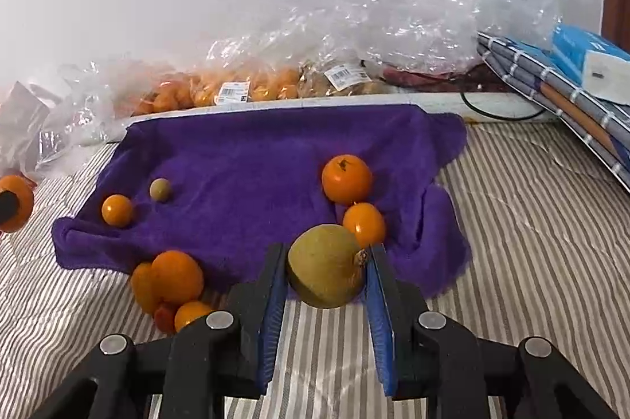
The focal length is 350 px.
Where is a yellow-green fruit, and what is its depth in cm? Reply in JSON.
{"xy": [326, 261], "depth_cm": 10.4}
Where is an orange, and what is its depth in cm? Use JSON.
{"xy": [345, 176], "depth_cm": 28.7}
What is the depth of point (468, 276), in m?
0.23
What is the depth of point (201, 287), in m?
0.23
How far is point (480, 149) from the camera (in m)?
0.35
